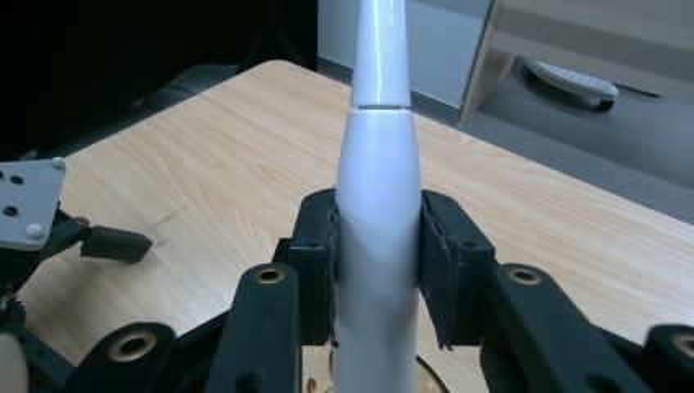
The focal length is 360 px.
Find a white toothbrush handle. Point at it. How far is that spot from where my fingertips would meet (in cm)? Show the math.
Where the fingertips would meet: at (374, 223), depth ~ 11.2 cm
White toothbrush handle: at (377, 213), depth ~ 9.1 cm
Ahead = object depth - fingertip depth = 9.1 - 11.2 = -2.1 cm
Right of the fingertips ~ -0.1 cm
Down from the fingertips ~ -0.4 cm
Distance = sqrt(ahead**2 + right**2 + down**2) = sqrt((-2.1)**2 + (-0.1)**2 + (-0.4)**2) = 2.1 cm
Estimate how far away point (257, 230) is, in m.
0.291
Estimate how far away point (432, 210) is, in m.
0.095
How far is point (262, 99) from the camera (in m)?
0.430
